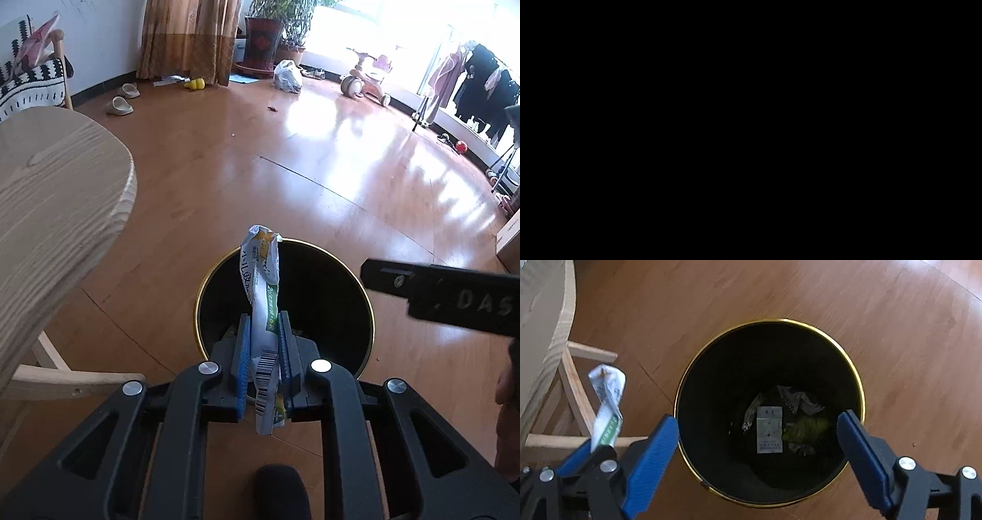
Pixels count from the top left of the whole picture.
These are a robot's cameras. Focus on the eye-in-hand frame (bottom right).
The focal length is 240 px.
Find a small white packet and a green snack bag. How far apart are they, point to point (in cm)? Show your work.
Small white packet: at (769, 430), depth ≈ 47.5 cm
Green snack bag: at (807, 429), depth ≈ 44.8 cm
Gap across the image ≈ 7.3 cm
Depth gap = 47.5 - 44.8 = 2.7 cm
Distance = sqrt(gap across the image^2 + depth gap^2) = sqrt(7.3^2 + 2.7^2) = 7.8 cm
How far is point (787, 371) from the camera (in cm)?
44.1
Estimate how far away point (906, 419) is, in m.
0.443
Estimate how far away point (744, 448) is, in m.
0.473
